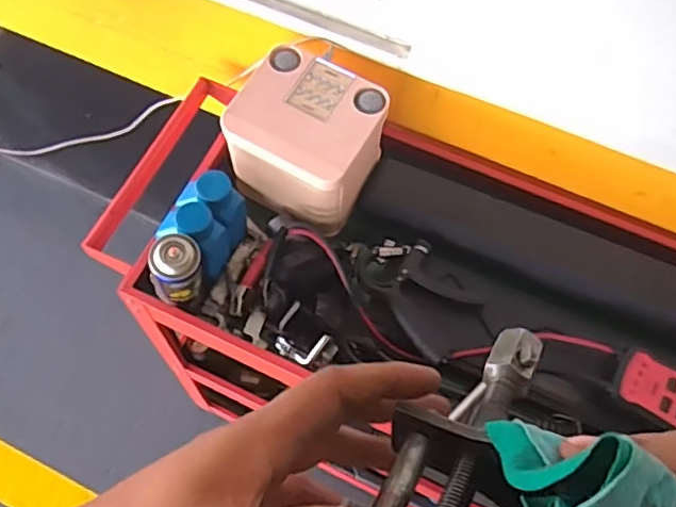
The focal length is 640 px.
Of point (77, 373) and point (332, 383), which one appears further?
point (77, 373)

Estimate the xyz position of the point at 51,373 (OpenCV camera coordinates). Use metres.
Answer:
(-0.642, 0.269, 1.394)

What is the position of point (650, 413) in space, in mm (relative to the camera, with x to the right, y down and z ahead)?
(323, 166, 678)

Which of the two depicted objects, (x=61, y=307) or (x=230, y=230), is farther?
(x=61, y=307)

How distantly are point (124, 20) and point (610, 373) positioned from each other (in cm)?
77.5

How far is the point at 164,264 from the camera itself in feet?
2.063

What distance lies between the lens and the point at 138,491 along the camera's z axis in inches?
9.56

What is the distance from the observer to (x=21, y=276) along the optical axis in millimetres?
1461

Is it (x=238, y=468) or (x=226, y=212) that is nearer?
(x=238, y=468)

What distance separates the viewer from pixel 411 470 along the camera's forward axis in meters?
0.262

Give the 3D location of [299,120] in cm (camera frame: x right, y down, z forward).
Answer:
(-4.2, -14.6, 69.9)

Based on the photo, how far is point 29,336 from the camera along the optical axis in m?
1.413

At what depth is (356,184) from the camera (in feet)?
2.495

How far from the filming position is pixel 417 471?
0.860 feet

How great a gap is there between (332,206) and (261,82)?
16.0 cm

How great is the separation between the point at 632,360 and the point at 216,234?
46.8 centimetres

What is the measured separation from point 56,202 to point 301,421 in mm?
1422

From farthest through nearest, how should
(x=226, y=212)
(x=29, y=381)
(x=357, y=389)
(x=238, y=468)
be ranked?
1. (x=29, y=381)
2. (x=226, y=212)
3. (x=357, y=389)
4. (x=238, y=468)

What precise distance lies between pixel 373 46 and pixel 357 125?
0.344 feet

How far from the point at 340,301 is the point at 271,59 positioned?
0.966 ft

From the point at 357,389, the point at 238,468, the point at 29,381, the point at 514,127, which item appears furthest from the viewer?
the point at 29,381

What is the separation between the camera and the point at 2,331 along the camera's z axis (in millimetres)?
1425

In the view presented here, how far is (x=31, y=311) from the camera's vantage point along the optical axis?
1438 millimetres
